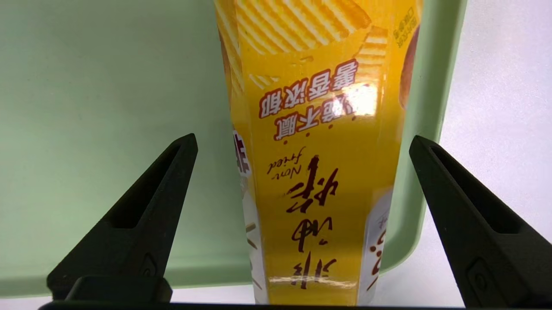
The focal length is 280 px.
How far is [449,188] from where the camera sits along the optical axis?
88 mm

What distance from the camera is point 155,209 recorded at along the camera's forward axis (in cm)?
7.9

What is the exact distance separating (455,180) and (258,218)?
2.67 inches

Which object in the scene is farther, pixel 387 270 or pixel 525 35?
pixel 387 270

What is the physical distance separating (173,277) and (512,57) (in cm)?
24.7

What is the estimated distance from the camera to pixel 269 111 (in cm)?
8.6

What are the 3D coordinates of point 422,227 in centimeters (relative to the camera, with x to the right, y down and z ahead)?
(9.1, 4.5, 17.5)

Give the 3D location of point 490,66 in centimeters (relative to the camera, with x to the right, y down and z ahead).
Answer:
(10.8, -4.6, 14.1)

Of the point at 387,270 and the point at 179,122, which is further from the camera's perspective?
the point at 387,270

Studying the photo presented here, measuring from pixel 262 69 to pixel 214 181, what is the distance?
0.340 ft

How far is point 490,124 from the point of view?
15.5 centimetres

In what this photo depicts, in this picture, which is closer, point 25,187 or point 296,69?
point 296,69

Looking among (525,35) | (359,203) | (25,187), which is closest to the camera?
(359,203)

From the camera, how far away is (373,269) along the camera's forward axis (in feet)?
0.41

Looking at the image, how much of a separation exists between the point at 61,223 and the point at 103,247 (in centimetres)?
15.7

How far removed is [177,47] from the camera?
135mm

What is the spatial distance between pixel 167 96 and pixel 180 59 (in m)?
0.02

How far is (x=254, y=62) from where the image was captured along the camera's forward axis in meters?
0.08

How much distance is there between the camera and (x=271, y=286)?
0.12 m

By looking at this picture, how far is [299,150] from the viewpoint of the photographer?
92 millimetres

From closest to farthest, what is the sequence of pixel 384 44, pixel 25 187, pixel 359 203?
pixel 384 44, pixel 359 203, pixel 25 187

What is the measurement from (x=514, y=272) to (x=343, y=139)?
0.174 feet

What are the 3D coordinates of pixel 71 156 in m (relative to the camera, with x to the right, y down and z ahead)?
(-0.121, 0.000, 0.162)
